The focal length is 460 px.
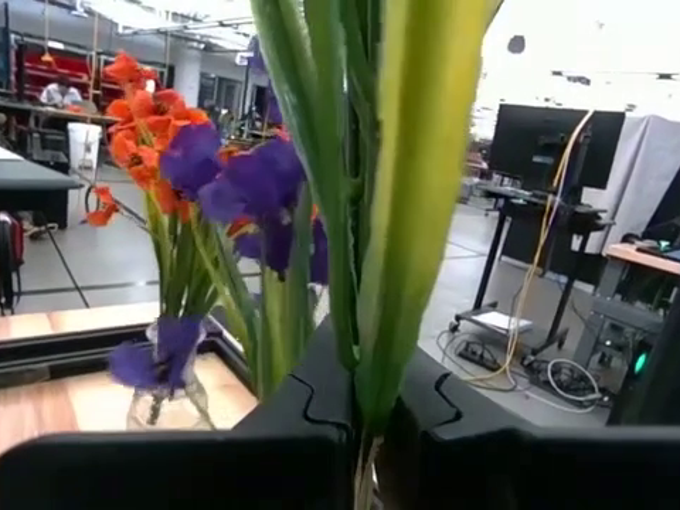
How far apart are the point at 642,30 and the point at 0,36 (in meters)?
5.103

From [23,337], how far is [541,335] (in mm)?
3071

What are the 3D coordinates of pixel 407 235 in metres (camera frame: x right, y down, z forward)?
(0.010, -0.003, 0.071)

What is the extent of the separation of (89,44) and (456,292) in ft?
12.491

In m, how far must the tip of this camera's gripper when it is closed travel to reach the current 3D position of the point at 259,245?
0.060

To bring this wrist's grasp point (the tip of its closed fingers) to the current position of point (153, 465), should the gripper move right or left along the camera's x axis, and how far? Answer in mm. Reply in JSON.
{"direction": "left", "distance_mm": 18}

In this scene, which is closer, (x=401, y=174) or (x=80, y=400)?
(x=401, y=174)

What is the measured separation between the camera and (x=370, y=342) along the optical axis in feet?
0.251

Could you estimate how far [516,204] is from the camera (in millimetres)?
2830

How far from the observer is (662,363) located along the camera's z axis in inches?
59.44

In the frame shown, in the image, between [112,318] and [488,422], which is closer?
[488,422]

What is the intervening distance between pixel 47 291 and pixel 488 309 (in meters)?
2.855

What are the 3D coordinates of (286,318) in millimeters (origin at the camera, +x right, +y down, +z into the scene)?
(-19, 22, 158)

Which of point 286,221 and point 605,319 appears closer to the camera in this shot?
point 286,221

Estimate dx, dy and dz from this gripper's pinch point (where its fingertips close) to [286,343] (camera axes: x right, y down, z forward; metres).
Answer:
(-0.023, 0.012, 0.052)

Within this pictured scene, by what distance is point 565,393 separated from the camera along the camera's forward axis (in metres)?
2.506

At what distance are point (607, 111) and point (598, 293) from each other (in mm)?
1027

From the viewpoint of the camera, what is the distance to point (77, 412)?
1.495ft

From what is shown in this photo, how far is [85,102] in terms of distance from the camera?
12.881 ft

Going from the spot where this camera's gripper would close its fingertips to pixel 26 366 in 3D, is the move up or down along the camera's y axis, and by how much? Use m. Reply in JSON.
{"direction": "down", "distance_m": 0.105}

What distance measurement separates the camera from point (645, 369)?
5.194ft

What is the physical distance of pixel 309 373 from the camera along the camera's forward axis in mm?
73

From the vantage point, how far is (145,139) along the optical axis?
276 millimetres

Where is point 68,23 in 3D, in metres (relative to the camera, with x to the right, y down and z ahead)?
(-2.356, -2.009, 3.783)

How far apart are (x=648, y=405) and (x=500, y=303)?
1934 mm

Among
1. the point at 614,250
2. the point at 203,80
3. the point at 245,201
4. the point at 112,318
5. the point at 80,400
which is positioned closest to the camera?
the point at 245,201

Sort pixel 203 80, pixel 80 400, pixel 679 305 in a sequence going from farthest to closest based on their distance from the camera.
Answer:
pixel 203 80 → pixel 679 305 → pixel 80 400
